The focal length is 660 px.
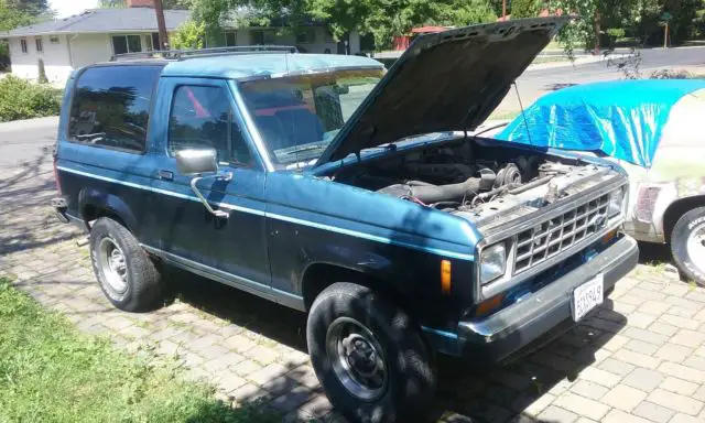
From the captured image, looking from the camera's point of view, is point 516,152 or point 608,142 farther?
point 608,142

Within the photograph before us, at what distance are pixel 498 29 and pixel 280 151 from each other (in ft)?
5.13

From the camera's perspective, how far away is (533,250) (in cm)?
355

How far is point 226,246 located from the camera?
4.40m

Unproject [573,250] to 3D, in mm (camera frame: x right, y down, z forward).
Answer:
(1290, 228, 3861)

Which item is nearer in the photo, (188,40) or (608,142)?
(608,142)

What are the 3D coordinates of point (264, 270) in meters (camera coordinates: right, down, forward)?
(-0.55, 0.37, 4.19)

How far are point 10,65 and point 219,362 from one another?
166 feet

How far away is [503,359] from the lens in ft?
11.0

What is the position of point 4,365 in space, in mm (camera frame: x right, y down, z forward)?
(-2395, 1059, 4555)

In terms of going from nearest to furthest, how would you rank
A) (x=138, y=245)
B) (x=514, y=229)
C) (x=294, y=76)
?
(x=514, y=229), (x=294, y=76), (x=138, y=245)

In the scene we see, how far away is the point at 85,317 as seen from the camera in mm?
5578

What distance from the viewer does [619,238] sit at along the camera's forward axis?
14.6 feet

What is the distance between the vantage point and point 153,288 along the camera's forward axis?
548 centimetres

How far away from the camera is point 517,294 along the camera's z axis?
3.56 metres

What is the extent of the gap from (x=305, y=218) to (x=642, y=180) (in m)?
3.29

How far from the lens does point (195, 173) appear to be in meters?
4.11

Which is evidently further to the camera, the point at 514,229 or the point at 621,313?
the point at 621,313

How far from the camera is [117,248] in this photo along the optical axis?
18.3ft

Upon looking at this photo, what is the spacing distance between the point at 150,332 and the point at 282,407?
1689 millimetres

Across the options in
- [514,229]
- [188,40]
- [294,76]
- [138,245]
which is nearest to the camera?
[514,229]

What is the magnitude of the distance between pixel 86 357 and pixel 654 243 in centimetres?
515

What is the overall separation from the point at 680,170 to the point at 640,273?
0.97m
